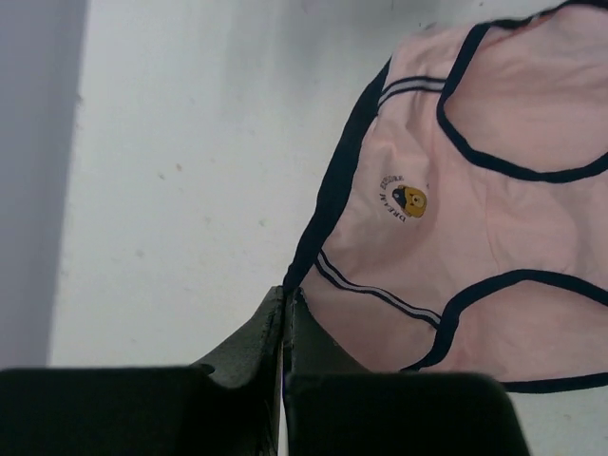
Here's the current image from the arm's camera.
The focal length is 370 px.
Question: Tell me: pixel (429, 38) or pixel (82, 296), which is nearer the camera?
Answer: Pixel (429, 38).

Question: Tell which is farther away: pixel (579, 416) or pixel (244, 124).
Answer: Pixel (244, 124).

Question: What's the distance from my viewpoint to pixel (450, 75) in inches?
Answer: 9.5 inches.

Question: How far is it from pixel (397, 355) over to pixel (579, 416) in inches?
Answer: 4.2 inches.

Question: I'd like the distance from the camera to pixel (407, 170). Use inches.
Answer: 9.4 inches.

